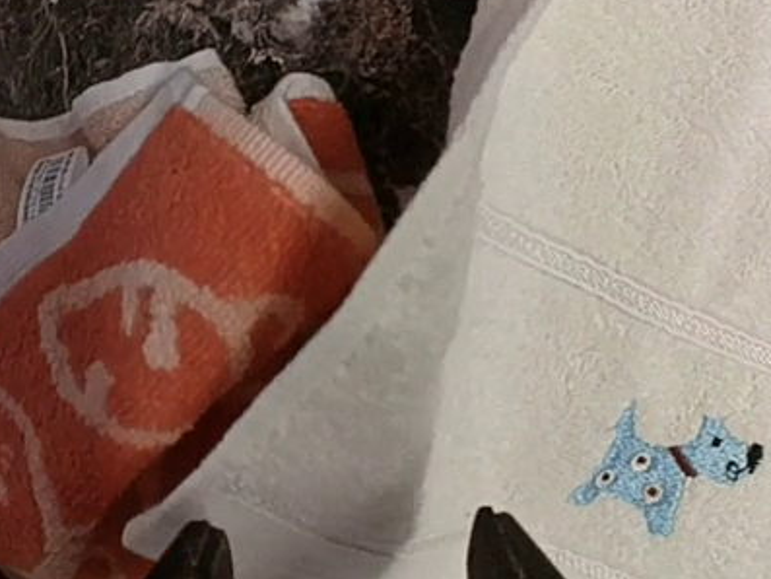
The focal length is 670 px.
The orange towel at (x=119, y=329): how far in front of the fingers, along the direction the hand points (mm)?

36

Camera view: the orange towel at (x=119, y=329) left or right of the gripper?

left

